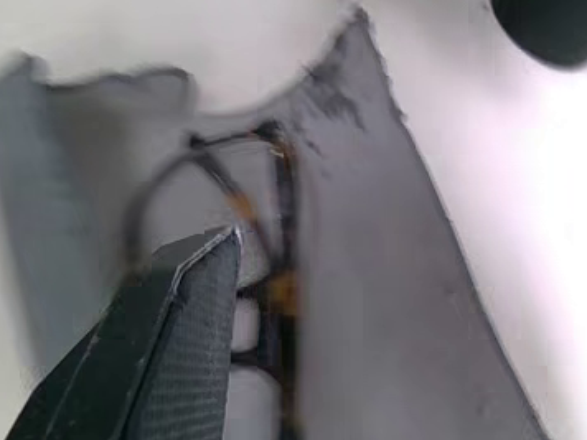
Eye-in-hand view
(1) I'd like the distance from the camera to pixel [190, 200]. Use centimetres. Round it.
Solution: ~19 centimetres
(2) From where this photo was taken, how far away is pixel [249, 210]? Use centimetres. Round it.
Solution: ~20 centimetres
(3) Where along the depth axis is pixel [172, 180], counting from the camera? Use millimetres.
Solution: ~192 millimetres
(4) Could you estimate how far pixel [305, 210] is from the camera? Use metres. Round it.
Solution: ~0.21 metres
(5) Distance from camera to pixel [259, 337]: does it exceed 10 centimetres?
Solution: Yep
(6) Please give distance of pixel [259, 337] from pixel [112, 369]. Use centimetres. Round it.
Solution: ~12 centimetres
